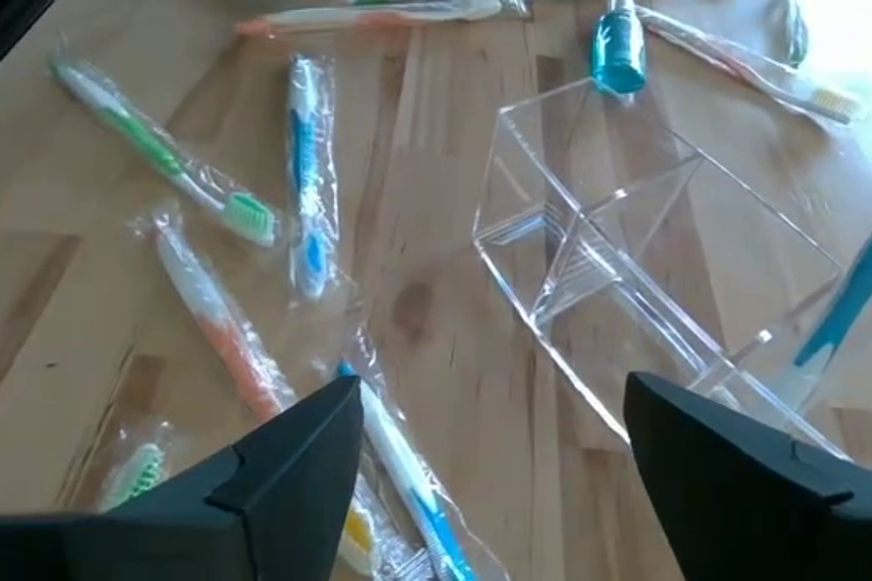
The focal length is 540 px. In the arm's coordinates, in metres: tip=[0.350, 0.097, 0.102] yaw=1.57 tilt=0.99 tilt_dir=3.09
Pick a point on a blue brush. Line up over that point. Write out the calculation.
Blue brush: at (859, 286)
Where the gripper would land: (458, 524)
Gap right in the picture ≈ 0.126 m
Gap up in the picture ≈ 0.058 m
Picture right, in the arm's axes = (cos(yaw), sin(yaw)) = (cos(1.57), sin(1.57)) = (0.001, 1.000)
Picture up, in the arm's axes = (-sin(yaw), cos(yaw)) = (-1.000, 0.001)
Move = gap right · picture right + gap up · picture up = 0.126 · (0.001, 1.000) + 0.058 · (-1.000, 0.001) = (-0.058, 0.126) m
Target = tip + move = (0.350, 0.097) + (-0.058, 0.126) = (0.292, 0.223) m
Length of the move = √((-0.058)² + 0.126²) = 0.139 m
Lined up to begin with (within 0.02 m)? 0.139 ≥ 0.02, so no
